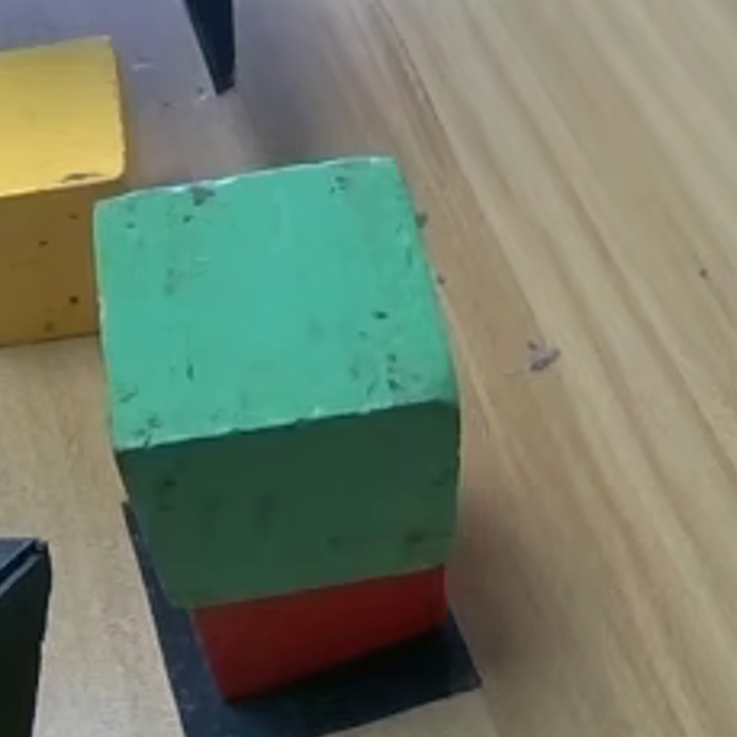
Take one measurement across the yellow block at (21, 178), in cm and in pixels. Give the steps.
Actual span ≈ 5.2 cm
Edges: (7, 52), (39, 340)
Span in pixels = sqrt((39 - 7)^2 + (340 - 52)^2) = 290 px
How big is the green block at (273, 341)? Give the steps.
Actual span ≈ 5.3 cm
Edges: (246, 175), (313, 588)
Span in pixels = sqrt((313 - 246)^2 + (588 - 175)^2) = 418 px
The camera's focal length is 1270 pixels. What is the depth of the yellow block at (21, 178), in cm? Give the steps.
Depth = focal length * actual span / span in pixels = 1270 * 5.2 / 290 = 22.8 cm
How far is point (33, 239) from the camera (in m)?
0.222
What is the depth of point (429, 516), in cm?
15.7
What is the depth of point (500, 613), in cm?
20.9
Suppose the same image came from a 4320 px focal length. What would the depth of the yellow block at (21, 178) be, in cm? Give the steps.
Depth = focal length * actual span / span in pixels = 4320 * 5.2 / 290 = 77.5 cm
